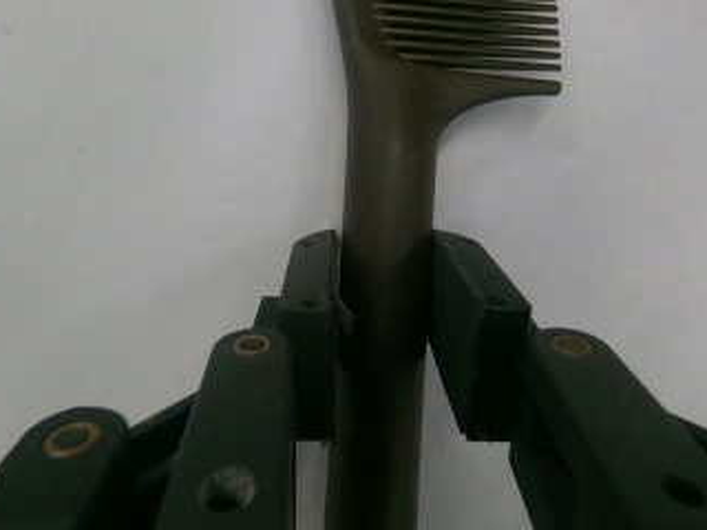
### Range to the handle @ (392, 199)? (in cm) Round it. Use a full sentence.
The camera is separated from the handle @ (392, 199) by 9 centimetres.

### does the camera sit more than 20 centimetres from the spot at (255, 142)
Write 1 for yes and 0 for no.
0

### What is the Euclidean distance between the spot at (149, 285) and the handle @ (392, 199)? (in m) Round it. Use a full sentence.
A straight line from the spot at (149, 285) to the handle @ (392, 199) would be 0.06 metres long.

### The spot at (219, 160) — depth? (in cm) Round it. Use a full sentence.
The spot at (219, 160) sits 11 centimetres from the camera.

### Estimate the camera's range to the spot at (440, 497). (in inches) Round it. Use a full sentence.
From the viewpoint of this photo, the spot at (440, 497) is 5 inches away.

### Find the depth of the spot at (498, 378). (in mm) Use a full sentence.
The depth of the spot at (498, 378) is 74 millimetres.

